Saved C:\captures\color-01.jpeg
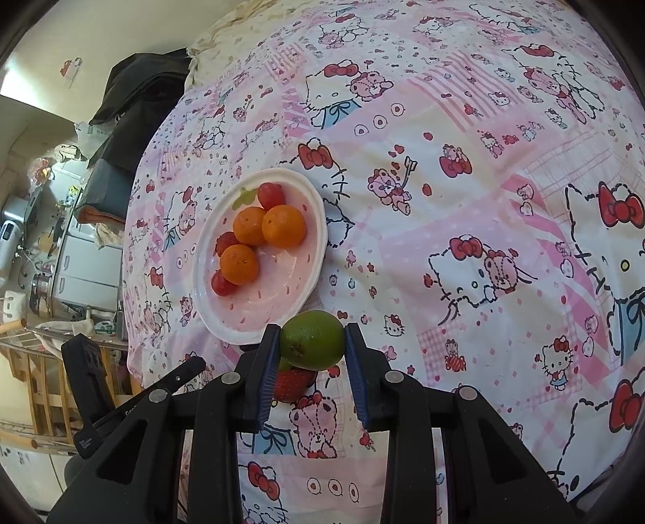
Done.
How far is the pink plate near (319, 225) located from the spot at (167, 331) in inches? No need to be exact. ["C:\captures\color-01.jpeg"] 12 inches
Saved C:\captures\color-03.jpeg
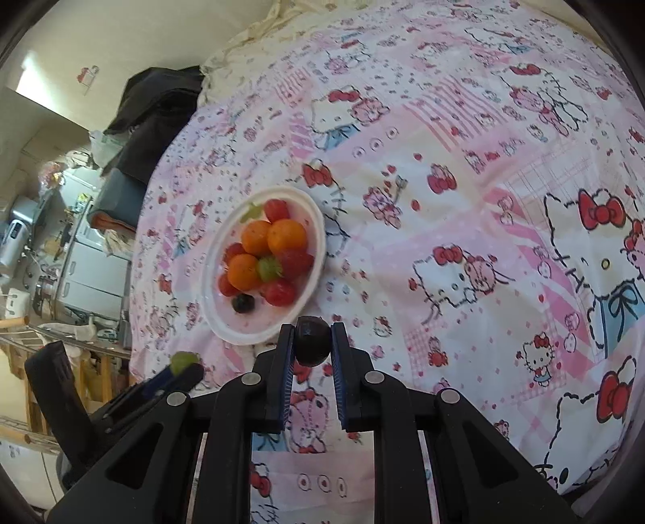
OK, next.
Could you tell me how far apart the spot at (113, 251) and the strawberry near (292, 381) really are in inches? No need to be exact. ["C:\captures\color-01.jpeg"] 114 inches
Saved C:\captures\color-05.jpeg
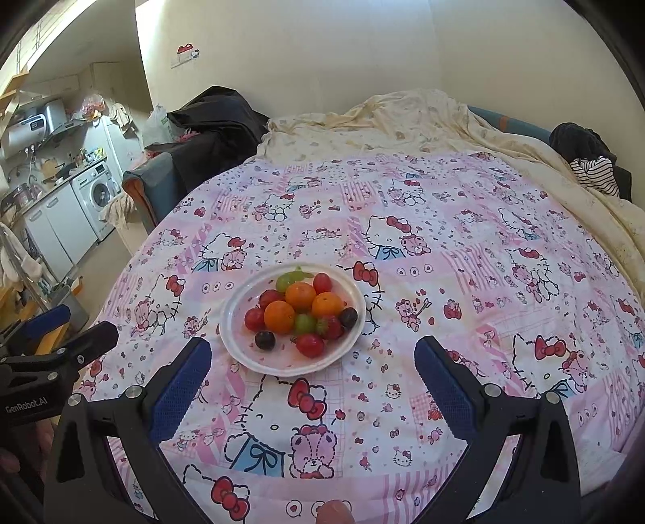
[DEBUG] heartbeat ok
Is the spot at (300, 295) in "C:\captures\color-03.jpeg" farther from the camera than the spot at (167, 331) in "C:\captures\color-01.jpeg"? no
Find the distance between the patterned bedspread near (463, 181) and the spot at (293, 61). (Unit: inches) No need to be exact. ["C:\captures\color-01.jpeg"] 15 inches
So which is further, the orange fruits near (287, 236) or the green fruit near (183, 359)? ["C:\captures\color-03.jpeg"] the orange fruits
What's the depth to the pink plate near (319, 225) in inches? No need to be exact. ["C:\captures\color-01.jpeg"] 9 inches
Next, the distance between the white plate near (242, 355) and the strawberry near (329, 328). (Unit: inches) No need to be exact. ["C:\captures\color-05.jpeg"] 4 inches
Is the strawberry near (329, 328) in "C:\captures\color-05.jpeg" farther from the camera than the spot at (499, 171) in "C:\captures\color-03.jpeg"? yes
